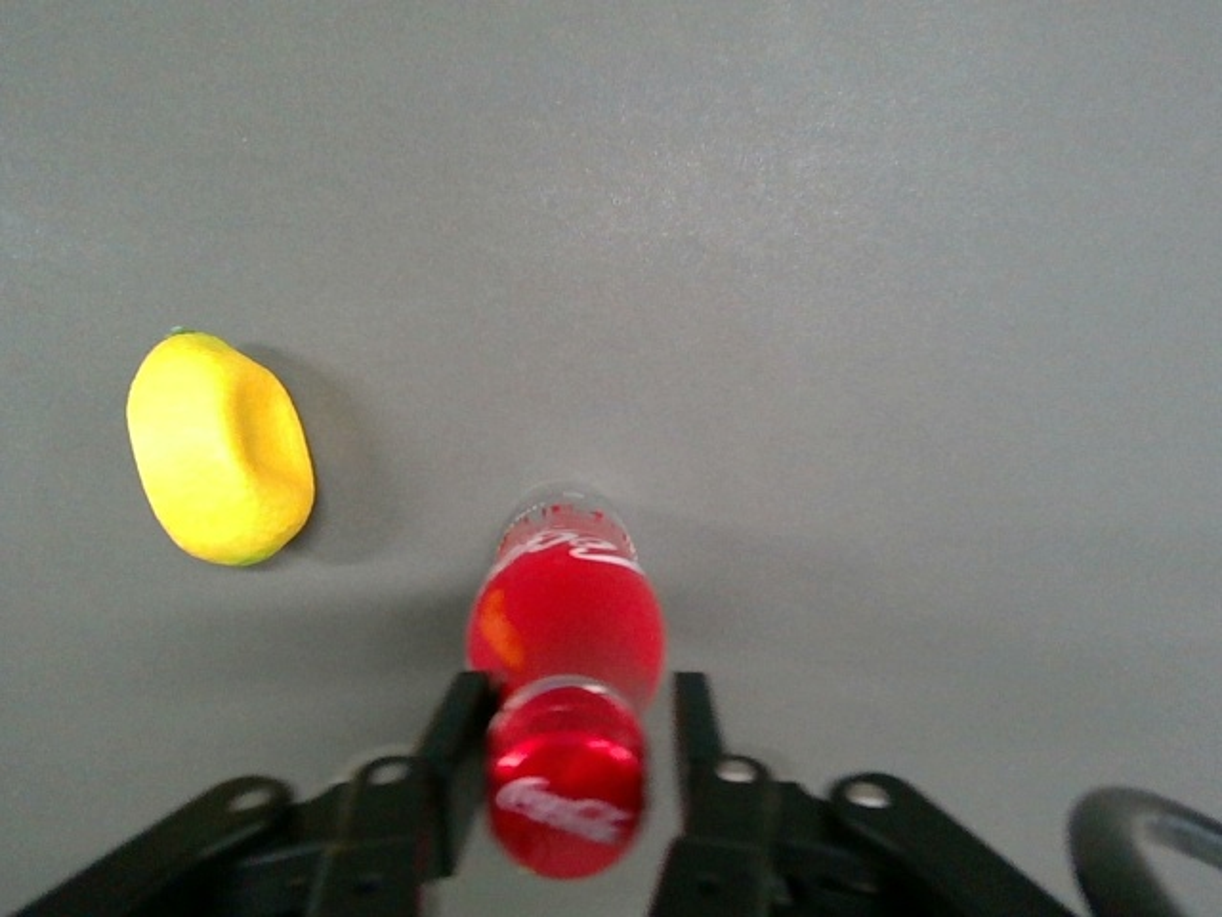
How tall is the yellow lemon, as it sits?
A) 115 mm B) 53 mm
B
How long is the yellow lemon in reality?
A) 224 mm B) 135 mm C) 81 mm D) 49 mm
C
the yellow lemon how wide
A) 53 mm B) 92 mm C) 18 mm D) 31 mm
A
